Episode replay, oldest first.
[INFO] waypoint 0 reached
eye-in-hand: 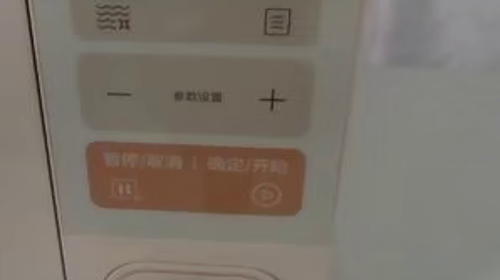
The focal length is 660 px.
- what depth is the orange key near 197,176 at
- ~17.7 cm.
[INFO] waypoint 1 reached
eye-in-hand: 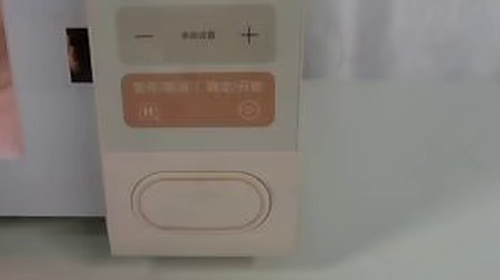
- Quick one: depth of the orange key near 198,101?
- ~25.2 cm.
